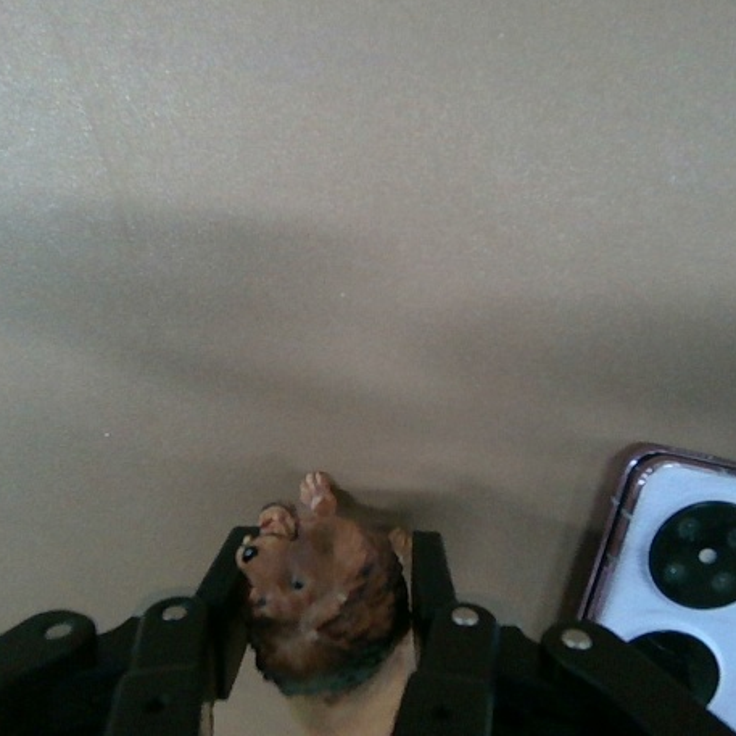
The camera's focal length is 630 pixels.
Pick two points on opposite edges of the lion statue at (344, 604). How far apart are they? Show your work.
True span ≈ 3.5 cm
Edges: (246, 612), (408, 599)
Span in pixels = √((408 - 246)² + (612 - 599)²) = 163 px
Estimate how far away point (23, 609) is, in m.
0.195
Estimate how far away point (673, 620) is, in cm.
16.4
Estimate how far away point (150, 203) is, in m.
0.167
